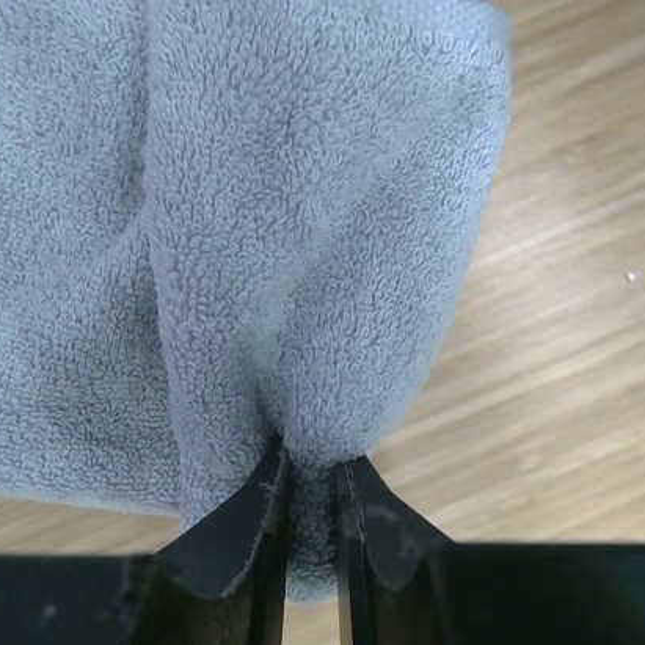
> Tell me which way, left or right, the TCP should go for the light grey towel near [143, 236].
left
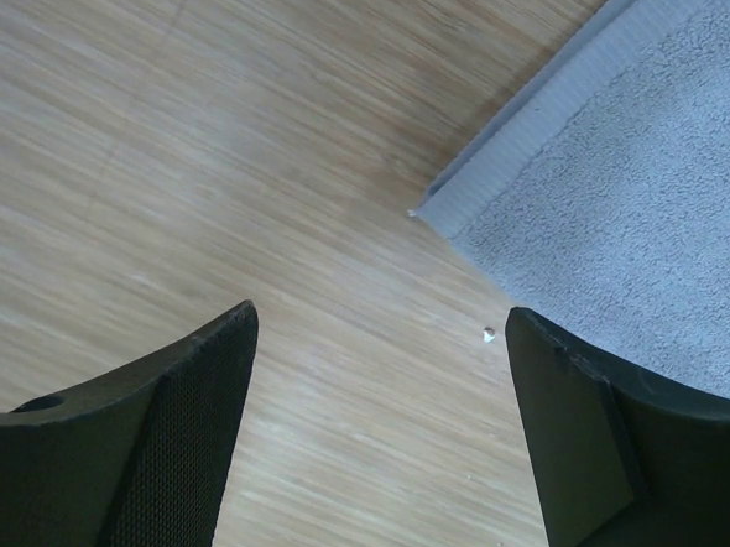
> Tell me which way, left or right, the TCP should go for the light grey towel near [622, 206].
right
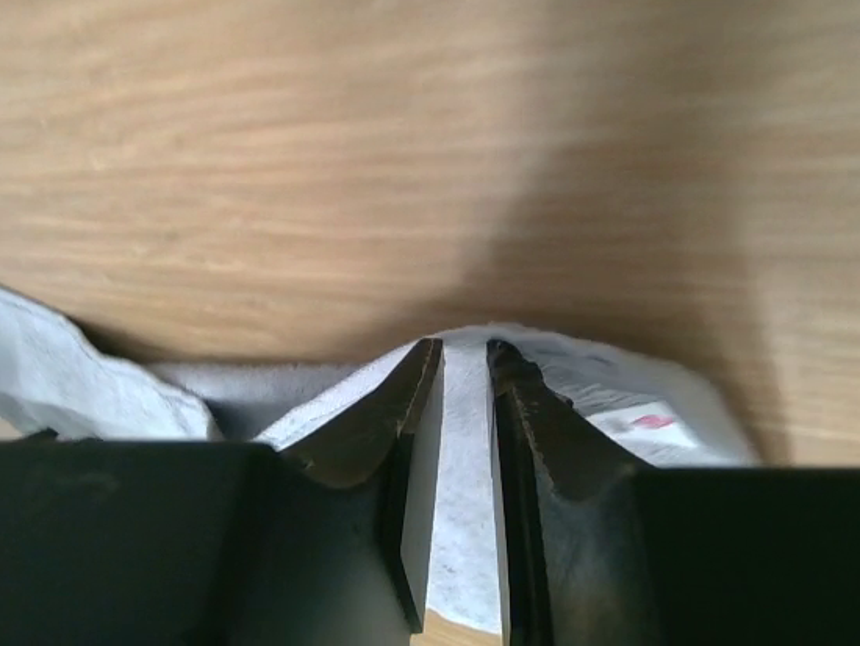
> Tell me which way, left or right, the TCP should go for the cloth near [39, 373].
left
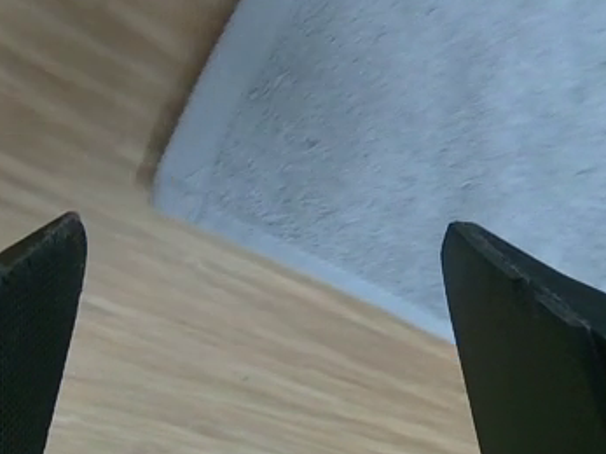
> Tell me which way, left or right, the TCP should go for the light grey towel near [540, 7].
right
